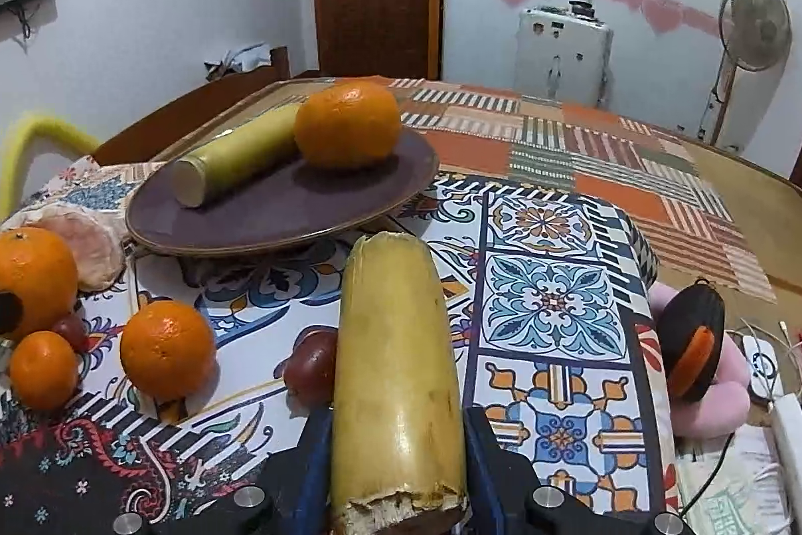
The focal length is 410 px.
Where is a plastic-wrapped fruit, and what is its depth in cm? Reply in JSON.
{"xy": [311, 363], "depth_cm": 13.9}
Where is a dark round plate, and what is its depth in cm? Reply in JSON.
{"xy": [293, 205], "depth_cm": 22.7}
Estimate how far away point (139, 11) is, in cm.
103.8
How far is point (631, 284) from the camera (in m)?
0.18
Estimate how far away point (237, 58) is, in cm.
151.6
